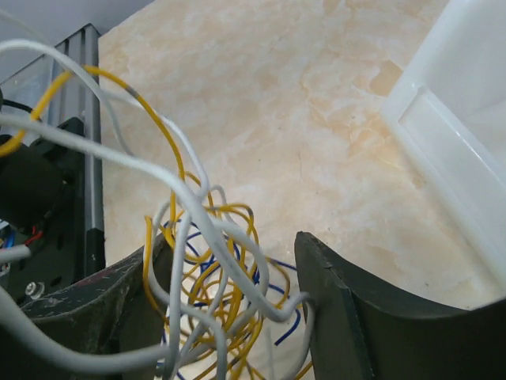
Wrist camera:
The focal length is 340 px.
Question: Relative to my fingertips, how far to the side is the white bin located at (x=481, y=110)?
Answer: Right 13.5 cm.

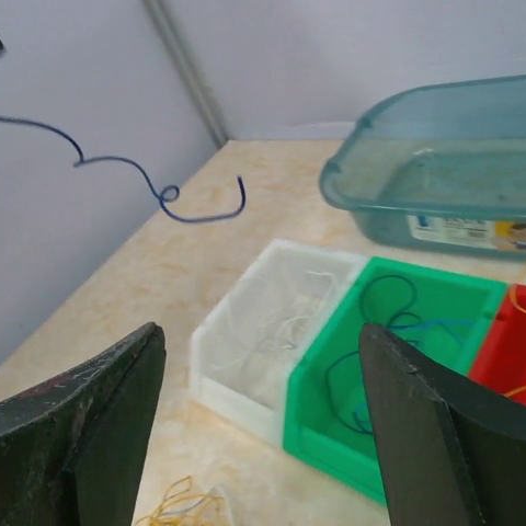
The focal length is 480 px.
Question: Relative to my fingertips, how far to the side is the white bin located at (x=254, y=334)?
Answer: Left 1.8 cm.

